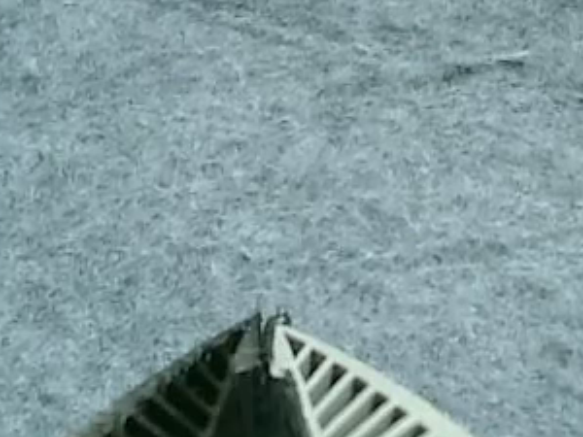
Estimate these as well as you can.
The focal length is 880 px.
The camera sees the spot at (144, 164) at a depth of 8.7 in.
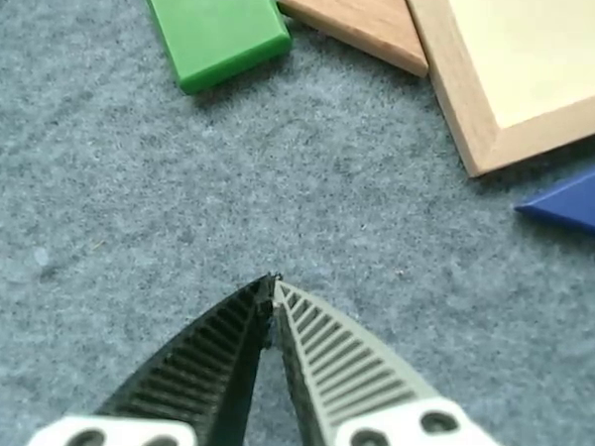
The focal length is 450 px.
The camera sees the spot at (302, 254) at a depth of 5.3 in.
